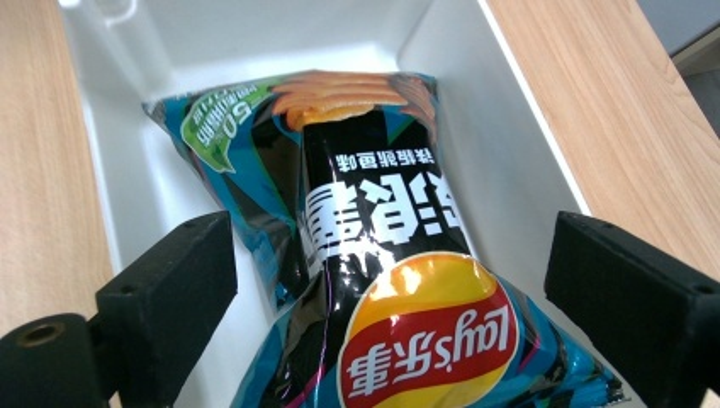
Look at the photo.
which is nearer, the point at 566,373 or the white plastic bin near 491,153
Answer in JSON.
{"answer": "point at 566,373"}
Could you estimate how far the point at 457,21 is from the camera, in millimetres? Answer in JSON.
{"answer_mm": 208}
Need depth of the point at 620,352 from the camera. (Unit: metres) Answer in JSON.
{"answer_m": 0.08}
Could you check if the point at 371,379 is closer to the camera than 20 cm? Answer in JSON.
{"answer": true}
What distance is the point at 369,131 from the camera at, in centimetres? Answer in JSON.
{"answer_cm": 12}
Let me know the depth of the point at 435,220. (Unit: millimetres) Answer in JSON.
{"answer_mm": 111}
